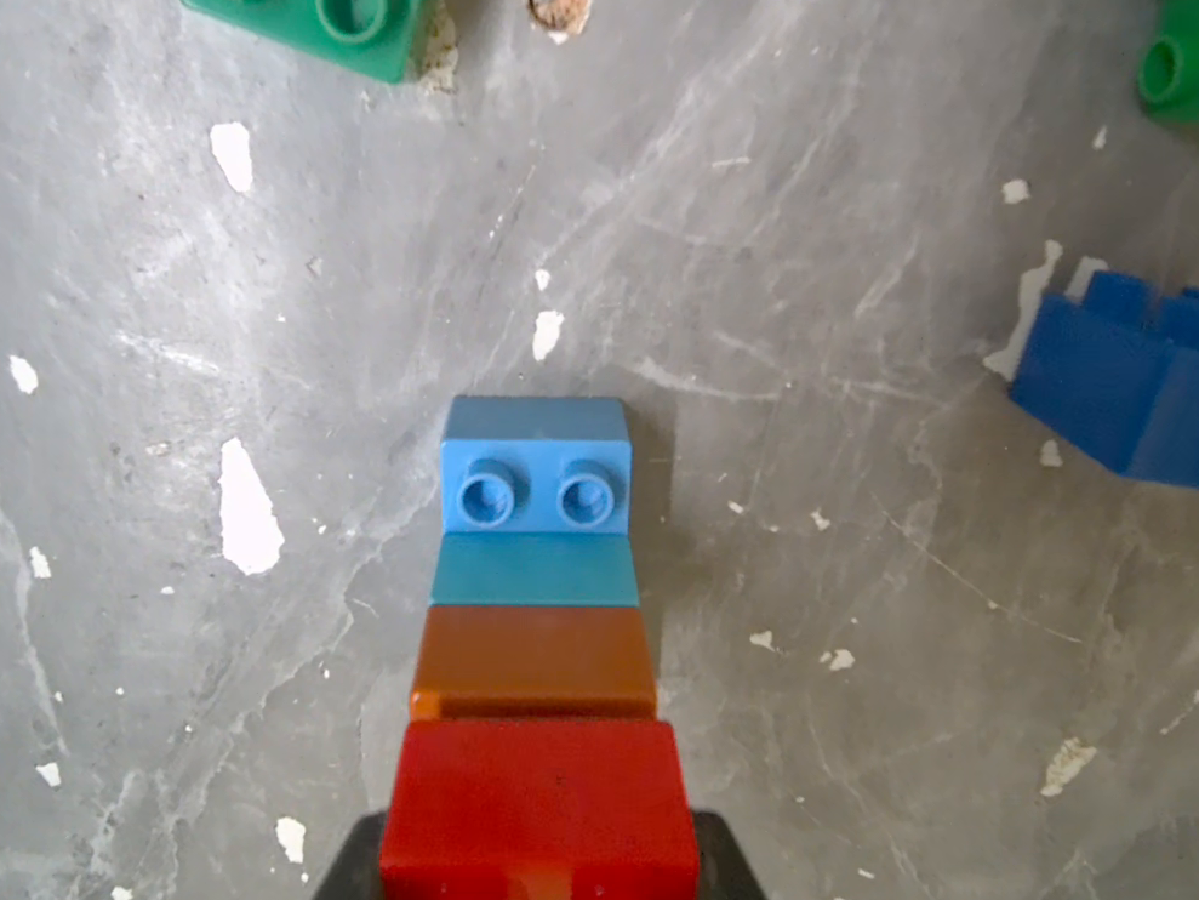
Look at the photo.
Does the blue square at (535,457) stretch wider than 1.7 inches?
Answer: no
